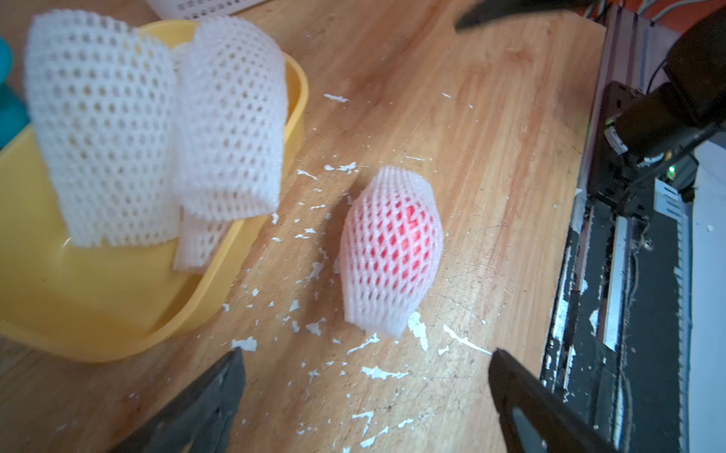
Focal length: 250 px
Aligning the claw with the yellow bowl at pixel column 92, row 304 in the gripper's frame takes 21.0 cm to the left and 5.4 cm down.
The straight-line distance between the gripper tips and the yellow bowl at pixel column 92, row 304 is 23.2 cm.
